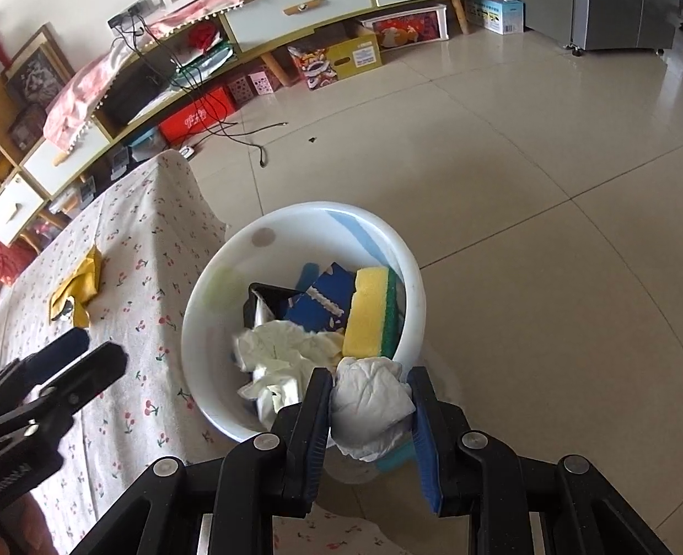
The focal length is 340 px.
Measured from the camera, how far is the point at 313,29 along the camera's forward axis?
2.997 feet

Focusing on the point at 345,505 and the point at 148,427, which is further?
the point at 345,505

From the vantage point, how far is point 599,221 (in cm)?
51.4

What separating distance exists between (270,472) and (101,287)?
12.99 inches

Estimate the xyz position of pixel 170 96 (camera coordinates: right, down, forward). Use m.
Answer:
(-0.582, -0.606, 0.917)

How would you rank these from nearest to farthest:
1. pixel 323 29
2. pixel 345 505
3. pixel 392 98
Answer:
pixel 345 505, pixel 392 98, pixel 323 29

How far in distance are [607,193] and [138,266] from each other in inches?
32.11

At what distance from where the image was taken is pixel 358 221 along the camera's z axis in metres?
0.25

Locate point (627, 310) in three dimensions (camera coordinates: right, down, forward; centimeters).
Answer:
(47.7, 5.0, 41.9)

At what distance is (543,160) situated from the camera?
2.054ft

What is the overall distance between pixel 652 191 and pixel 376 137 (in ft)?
2.26

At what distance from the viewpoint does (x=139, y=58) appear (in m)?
0.80

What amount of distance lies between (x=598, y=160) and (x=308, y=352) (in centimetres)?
78.3

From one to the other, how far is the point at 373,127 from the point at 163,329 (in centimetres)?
75.2

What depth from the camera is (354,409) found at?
0.10m

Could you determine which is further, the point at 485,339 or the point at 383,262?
the point at 485,339

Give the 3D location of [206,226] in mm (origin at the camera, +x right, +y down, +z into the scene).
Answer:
(-205, -78, 485)

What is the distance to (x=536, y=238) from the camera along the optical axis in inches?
21.16

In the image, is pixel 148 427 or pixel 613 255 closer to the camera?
pixel 148 427

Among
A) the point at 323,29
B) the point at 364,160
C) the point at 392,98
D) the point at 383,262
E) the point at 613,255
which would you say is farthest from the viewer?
the point at 323,29

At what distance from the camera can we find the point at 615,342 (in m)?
0.40

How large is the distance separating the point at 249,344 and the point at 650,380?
573 mm

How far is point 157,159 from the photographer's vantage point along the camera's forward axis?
41.7 cm
